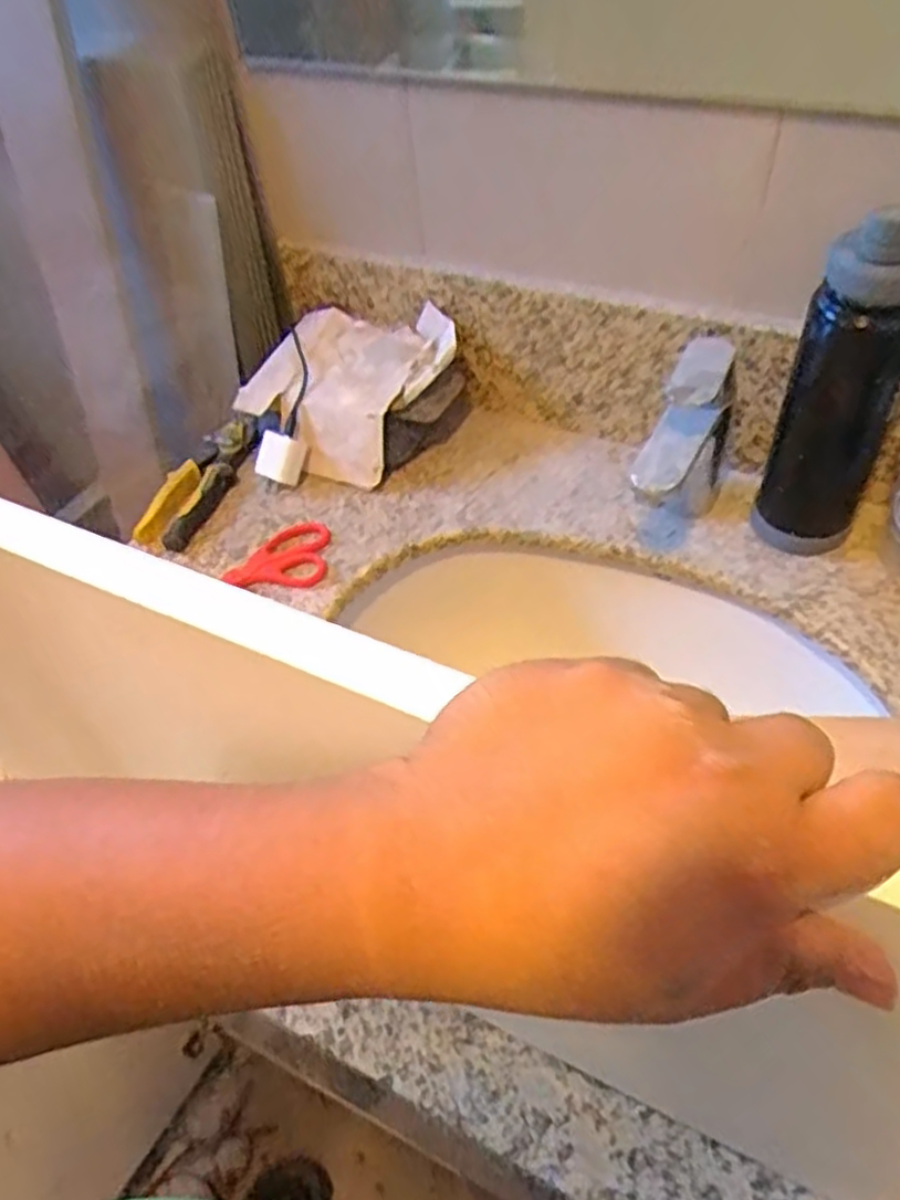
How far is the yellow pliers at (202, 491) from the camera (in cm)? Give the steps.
Edges: (248, 416), (150, 548)
Actual size across the view ≈ 16.4 cm
Size in the image = sqrt((248 - 150)^2 + (548 - 416)^2) = 164 px
Focal length ≈ 810 px
Depth = focal length * actual size / size in the image = 810 * 16.4 / 164 = 81.0 cm
